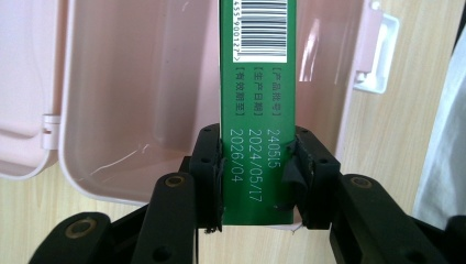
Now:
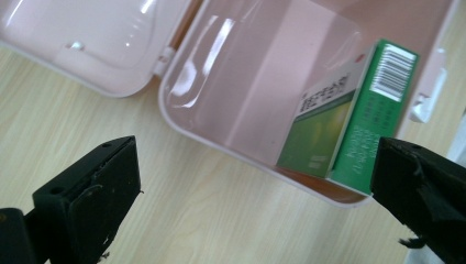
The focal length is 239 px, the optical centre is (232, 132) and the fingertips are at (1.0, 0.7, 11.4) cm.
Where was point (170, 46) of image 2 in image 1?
[52, 113]
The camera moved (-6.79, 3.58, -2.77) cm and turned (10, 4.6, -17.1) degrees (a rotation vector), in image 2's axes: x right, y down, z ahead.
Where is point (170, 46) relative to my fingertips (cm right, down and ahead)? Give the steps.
Same point in image 1: (52, 113)
Lens distortion: small
Corrected for the turn = (52, 113) rotated by (-10, -4.6, 17.1) degrees = (32, 97)
Parallax in x = 32 − 170 = -138 px
Pixels from centre = 32 − 232 = -200 px
Depth = (focal length × move right − pixels from centre × move ahead) / parallax = (239 × (-6.79) − (-200) × (-2.77)) / (-138) = (-1622.81 − 554) / (-138) = -2176.81 / (-138) = 15.8 cm
Right of the camera = (x − centre x) × depth / focal length = (170 − 232) × 15.8 / 239 = -4.1 cm
Down from the camera = (y − centre y) × depth / focal length = (46 − 132) × 15.8 / 239 = -5.7 cm
From the fingertips = (right, down, depth) − fingertips = (-4.1, -5.7, 15.8) − (1.0, 0.7, 11.4) = (-5.1, -6.4, 4.4) cm
Between the fingers? no
